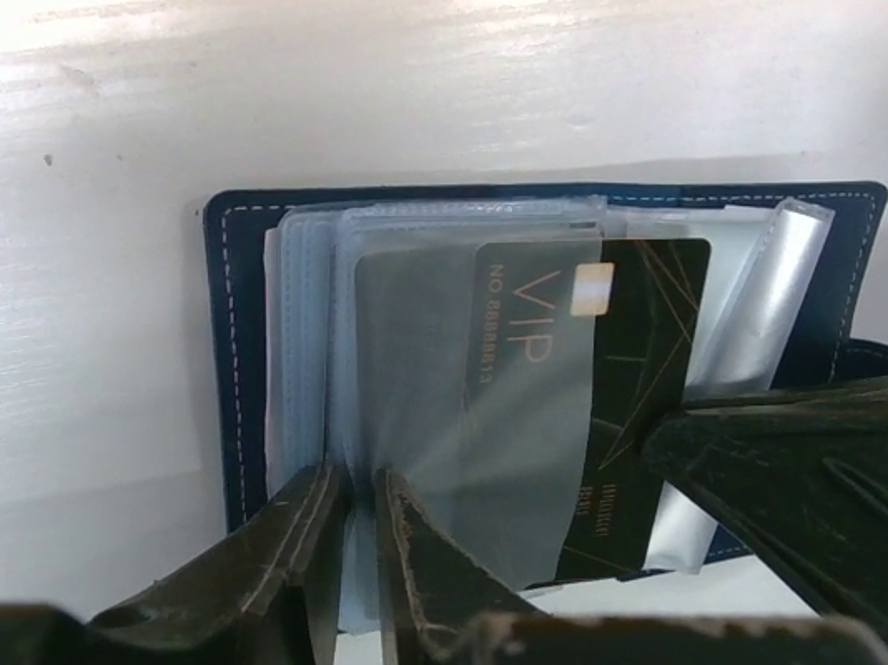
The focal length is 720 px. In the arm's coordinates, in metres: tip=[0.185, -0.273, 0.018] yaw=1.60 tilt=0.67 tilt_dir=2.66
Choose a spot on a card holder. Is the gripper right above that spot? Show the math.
Card holder: at (241, 216)
Going straight down, the gripper lands at: (340, 462)
Error right in the image ~ -0.019 m
Error up in the image ~ 0.053 m
Image right, in the arm's axes = (cos(yaw), sin(yaw)) = (cos(1.60), sin(1.60)) = (-0.029, 1.000)
Image up, in the arm's axes = (-sin(yaw), cos(yaw)) = (-1.000, -0.029)
Move = error right * image right + error up * image up = -0.019 * (-0.029, 1.000) + 0.053 * (-1.000, -0.029) = (-0.052, -0.021) m
Goal = tip + move = (0.185, -0.273) + (-0.052, -0.021) = (0.133, -0.294) m
Length of the move = sqrt((-0.052)**2 + (-0.021)**2) = 0.056 m
Lined up (within 0.02 m)? 0.056 >= 0.02, so no
